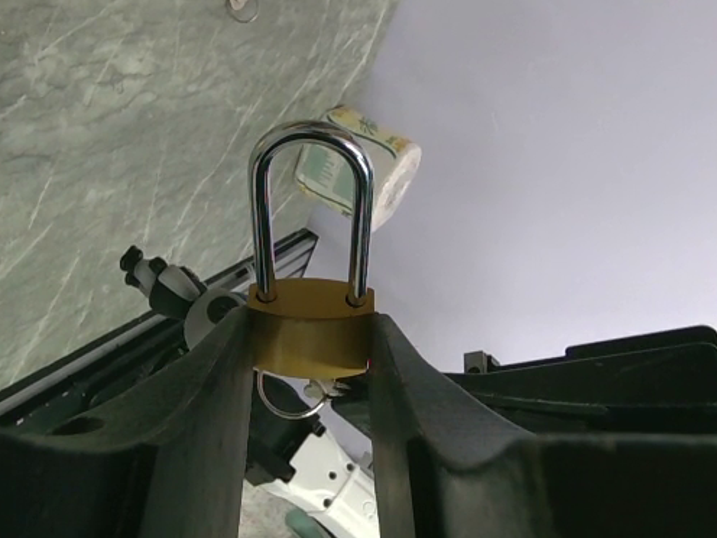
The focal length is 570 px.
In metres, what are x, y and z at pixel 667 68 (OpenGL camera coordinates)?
(0.296, 0.193, -0.545)

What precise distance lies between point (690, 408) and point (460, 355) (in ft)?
1.837

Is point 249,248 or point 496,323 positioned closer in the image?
point 249,248

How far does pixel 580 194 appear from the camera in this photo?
24.11 inches

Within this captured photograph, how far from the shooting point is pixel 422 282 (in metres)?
0.719

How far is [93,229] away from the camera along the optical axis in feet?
1.103

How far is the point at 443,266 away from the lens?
2.299ft

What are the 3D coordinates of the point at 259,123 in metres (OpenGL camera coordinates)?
(-0.080, 0.117, -0.451)

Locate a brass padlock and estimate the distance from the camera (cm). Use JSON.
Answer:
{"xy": [310, 314], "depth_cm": 12.8}

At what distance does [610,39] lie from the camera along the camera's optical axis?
553 millimetres

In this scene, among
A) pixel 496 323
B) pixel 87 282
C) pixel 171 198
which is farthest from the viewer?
pixel 496 323

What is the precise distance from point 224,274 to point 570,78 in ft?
1.319

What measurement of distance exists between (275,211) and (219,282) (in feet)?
0.304

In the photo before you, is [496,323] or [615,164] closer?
[615,164]

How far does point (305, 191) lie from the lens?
581 mm

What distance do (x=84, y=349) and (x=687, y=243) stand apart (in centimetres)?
57.4

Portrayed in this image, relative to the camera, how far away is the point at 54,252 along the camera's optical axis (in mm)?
315

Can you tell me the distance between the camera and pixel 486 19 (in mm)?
587
